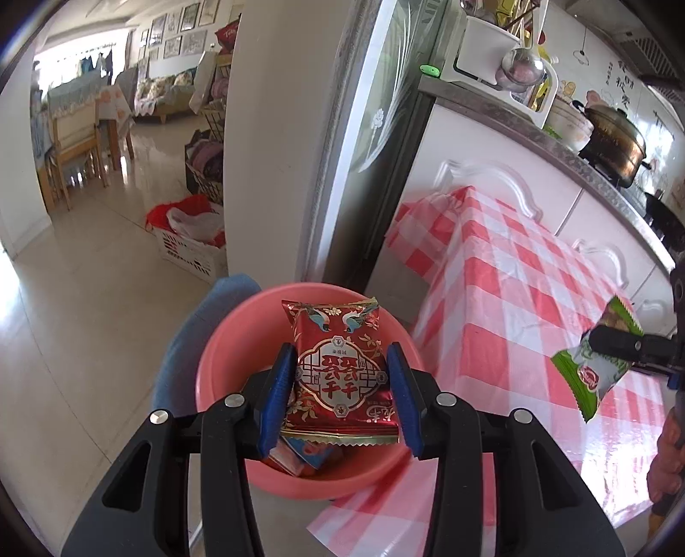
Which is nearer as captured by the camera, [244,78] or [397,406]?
[397,406]

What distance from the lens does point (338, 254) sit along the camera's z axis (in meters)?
0.687

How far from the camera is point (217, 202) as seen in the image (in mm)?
1003

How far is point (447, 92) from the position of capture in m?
0.396

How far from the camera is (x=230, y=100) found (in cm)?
32.8

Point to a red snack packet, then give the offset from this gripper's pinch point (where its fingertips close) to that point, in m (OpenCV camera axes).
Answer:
[340, 369], offset (-0.001, 0.001, -0.024)

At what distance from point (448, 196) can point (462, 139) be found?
0.454ft

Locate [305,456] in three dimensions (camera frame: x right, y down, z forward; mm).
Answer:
(-46, 202, 257)

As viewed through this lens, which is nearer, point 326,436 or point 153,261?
point 326,436

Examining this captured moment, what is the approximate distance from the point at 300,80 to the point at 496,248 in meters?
0.344

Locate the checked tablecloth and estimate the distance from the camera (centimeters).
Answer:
(513, 291), 26.5 centimeters

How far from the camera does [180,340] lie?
0.233 meters

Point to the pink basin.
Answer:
(227, 343)

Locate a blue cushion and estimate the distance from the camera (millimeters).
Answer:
[192,334], 244 millimeters

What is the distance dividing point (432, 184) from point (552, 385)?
49.4cm

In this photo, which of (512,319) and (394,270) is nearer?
(512,319)

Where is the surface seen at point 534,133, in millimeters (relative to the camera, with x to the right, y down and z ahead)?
(389, -305, 366)

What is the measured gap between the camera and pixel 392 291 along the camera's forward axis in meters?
0.756

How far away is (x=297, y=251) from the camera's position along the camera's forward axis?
0.395 m

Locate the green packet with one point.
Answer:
(594, 364)

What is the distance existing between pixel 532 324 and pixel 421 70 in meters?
0.496

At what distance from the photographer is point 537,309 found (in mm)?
255

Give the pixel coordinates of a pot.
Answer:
(612, 137)
